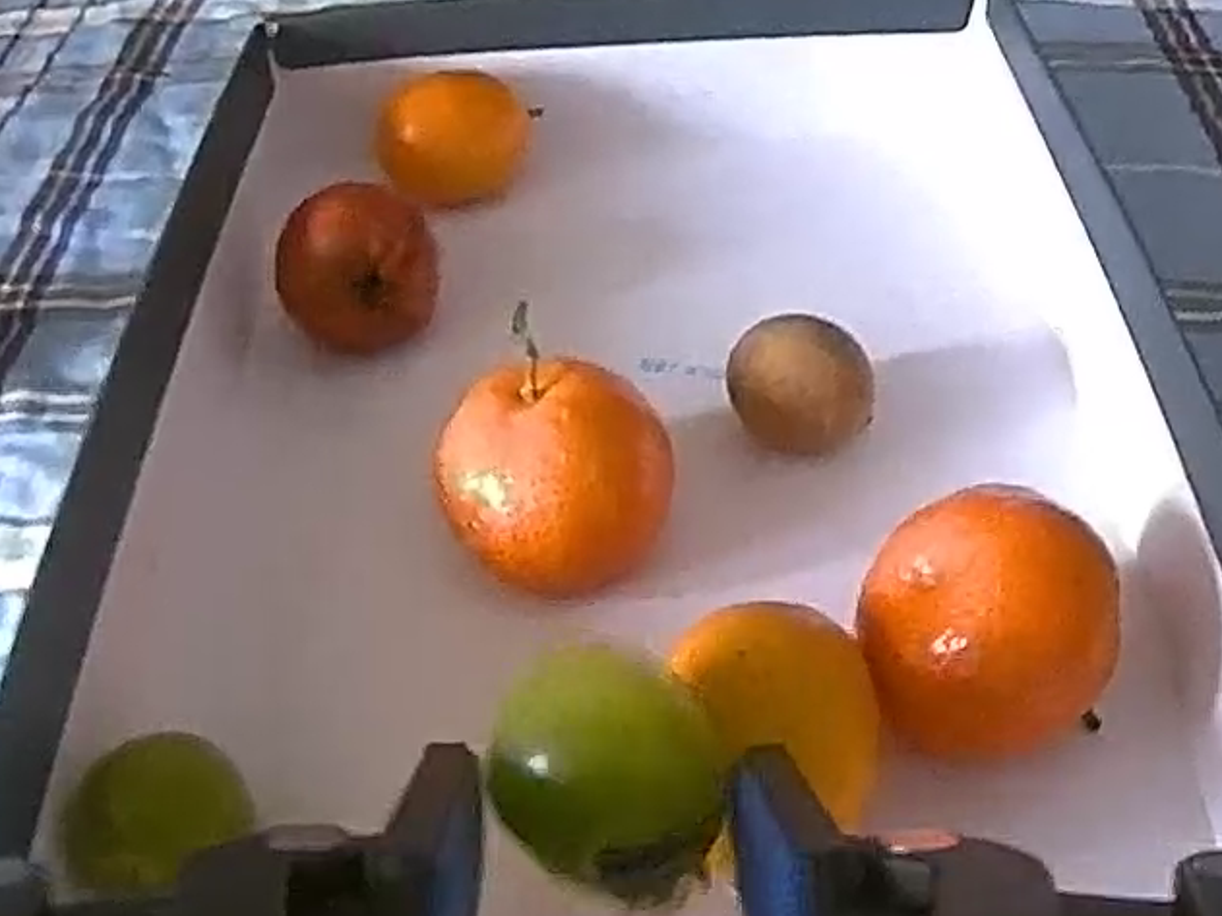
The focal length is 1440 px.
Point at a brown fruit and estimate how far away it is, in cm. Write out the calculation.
Position in the image: (800, 386)
Edges: (767, 316), (835, 453)
Apparent span = √((835 - 767)² + (453 - 316)²) = 153 px
Physical span ≈ 2.7 cm
Distance = focal length × physical span / apparent span = 1440 × 2.7 / 153 = 25.4 cm
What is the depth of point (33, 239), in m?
0.345
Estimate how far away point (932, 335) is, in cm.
28.6
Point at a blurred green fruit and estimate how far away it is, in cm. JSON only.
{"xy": [601, 779], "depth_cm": 13.8}
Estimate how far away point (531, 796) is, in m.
0.139
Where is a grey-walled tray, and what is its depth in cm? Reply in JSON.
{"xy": [113, 440], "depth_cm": 23.2}
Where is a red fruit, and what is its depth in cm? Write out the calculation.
Position in the image: (355, 266)
Edges: (356, 181), (356, 359)
Apparent span = 359 - 181 = 178 px
Physical span ≈ 3.6 cm
Distance = focal length × physical span / apparent span = 1440 × 3.6 / 178 = 29.1 cm
